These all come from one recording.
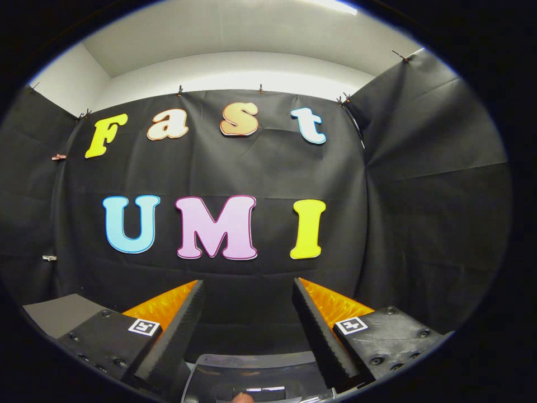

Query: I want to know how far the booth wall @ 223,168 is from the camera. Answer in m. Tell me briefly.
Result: Around 0.664m.
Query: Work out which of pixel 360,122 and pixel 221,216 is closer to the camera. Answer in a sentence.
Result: That's pixel 221,216.
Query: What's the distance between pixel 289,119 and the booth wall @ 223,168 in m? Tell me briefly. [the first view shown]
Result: About 0.413m apart.
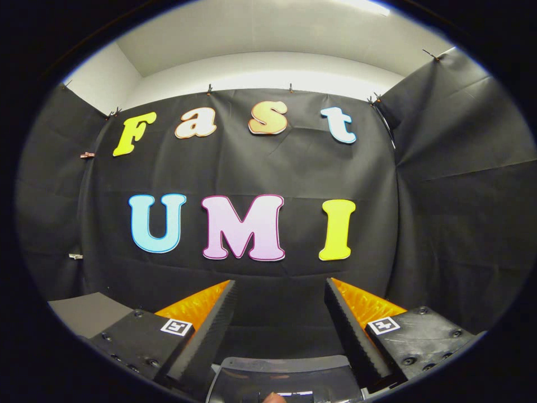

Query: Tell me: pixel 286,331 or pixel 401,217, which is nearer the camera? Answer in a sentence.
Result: It looks like pixel 286,331 is nearer.
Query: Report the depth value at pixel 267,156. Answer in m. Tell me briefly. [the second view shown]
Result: Roughly 0.680m from the viewpoint.
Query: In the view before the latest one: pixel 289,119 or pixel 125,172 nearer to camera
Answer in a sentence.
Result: Pixel 125,172 is nearer the lens.
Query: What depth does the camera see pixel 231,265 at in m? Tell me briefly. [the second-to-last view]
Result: Roughly 0.616m from the viewpoint.
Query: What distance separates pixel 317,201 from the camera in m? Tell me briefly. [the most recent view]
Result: Estimated at 0.656m.
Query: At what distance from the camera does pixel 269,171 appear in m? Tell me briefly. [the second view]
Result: About 0.669m from the camera.
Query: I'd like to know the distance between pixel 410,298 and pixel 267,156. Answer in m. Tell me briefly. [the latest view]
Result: Just about 0.966m.
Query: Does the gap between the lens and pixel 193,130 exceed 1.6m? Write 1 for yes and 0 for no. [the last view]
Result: 0
